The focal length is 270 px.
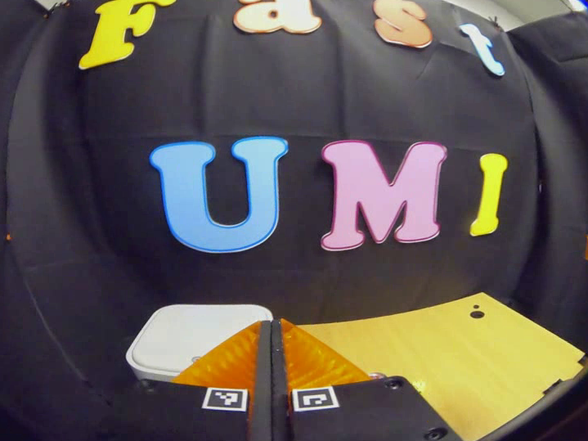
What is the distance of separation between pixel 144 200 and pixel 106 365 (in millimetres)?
663

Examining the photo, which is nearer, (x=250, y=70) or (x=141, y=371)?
(x=141, y=371)

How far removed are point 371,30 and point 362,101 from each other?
27.4 cm

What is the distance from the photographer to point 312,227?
658 mm

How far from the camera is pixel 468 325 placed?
2.117 feet

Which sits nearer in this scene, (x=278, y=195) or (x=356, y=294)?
(x=278, y=195)

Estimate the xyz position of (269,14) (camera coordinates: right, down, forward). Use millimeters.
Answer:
(-52, -632, 498)

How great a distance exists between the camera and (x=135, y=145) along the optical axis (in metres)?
0.54

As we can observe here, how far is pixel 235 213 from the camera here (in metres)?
0.62

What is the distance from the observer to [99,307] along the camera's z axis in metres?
0.62

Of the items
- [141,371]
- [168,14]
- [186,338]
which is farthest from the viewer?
[168,14]

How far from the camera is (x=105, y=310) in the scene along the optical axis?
0.63 metres

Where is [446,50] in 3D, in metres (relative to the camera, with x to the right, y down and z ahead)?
(0.503, -0.582, 0.550)

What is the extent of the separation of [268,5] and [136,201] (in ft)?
2.37

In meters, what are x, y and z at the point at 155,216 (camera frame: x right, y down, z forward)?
(-0.348, -0.006, 0.595)

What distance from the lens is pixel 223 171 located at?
1.927 feet

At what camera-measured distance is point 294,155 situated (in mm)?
598

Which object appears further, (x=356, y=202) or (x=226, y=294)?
(x=226, y=294)

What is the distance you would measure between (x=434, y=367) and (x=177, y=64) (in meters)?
1.10

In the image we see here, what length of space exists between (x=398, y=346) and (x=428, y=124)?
2.340 ft

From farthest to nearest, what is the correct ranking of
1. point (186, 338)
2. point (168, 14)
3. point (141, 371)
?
point (168, 14), point (186, 338), point (141, 371)

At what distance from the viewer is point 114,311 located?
0.64 m

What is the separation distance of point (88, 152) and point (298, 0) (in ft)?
2.54
